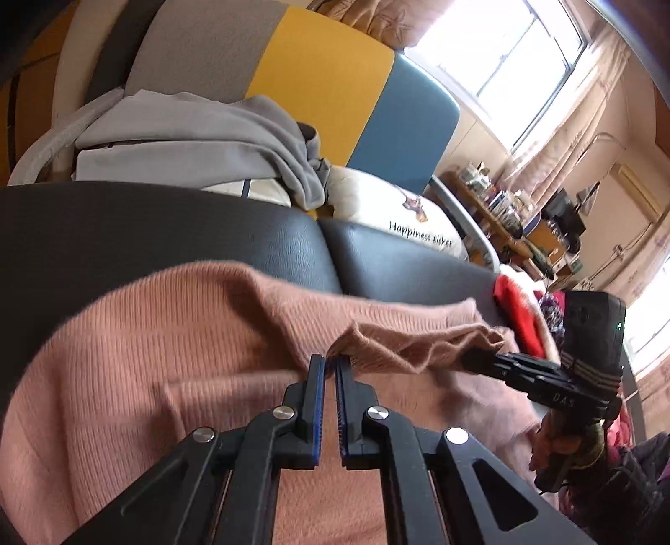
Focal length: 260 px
<question>From the camera, how far is pixel [328, 257]? A rough figure will do.</question>
<answer>The camera is separated from pixel [328, 257] by 274 mm.</answer>
<question>From the camera, how far is pixel [135, 285]? A rough figure will do.</question>
<answer>The camera is separated from pixel [135, 285] by 130 mm.</answer>
<question>From the camera, how far is pixel [434, 201]? A rough figure will do.</question>
<answer>The camera is separated from pixel [434, 201] by 966 mm.</answer>
<question>From the camera, how far is pixel [388, 230]? A rough figure will do.</question>
<answer>The camera is separated from pixel [388, 230] by 614 mm.</answer>
<question>From the camera, how far is pixel [181, 333]? A rough figure will do.</question>
<answer>The camera is separated from pixel [181, 333] by 134 mm.</answer>
<question>From the camera, how far is pixel [298, 196]? A rough figure will do.</question>
<answer>The camera is separated from pixel [298, 196] by 565 mm.</answer>
<question>What's the camera depth reading for pixel [478, 295]? A rough figure will do.</question>
<answer>Pixel [478, 295] sits 407 mm from the camera.</answer>
<question>Let me check the distance from pixel [298, 196] to pixel [434, 201]. A rough figure will do.</question>
<answer>The straight-line distance between pixel [298, 196] and pixel [434, 201] is 663 mm.</answer>
